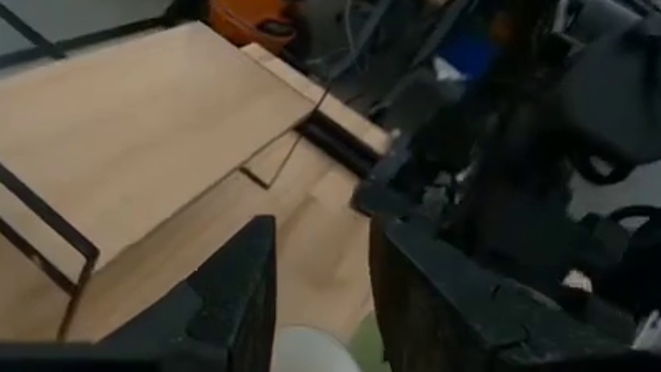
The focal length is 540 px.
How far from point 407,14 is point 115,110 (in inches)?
120.50

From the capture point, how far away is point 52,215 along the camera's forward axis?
33.0 centimetres

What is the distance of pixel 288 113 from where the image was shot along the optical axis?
0.62 meters

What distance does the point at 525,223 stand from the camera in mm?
323

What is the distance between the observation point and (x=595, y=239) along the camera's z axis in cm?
31.1

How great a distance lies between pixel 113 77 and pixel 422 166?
0.50m

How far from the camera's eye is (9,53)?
1938 mm

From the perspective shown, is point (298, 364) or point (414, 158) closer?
point (298, 364)

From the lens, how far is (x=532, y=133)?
322 millimetres

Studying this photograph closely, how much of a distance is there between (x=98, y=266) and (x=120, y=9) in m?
2.56

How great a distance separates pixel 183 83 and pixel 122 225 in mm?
222

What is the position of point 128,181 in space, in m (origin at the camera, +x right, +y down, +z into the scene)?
(-0.165, -0.003, 0.426)

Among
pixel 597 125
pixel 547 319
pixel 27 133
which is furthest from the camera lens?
pixel 27 133

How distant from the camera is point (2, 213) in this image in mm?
349

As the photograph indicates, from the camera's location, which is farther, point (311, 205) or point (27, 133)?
point (311, 205)

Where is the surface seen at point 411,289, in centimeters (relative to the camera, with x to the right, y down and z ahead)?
(1.2, 1.5, 8.3)

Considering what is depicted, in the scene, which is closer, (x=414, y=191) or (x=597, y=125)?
(x=597, y=125)

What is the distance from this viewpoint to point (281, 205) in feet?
2.42

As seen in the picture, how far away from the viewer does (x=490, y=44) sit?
9.257ft

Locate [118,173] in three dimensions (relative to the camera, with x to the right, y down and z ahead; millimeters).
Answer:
(-173, -10, 426)

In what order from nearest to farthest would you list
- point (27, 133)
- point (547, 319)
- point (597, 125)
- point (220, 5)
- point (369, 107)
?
point (547, 319) < point (597, 125) < point (27, 133) < point (220, 5) < point (369, 107)

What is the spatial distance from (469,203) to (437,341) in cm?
28.0

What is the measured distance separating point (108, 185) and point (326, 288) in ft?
1.08
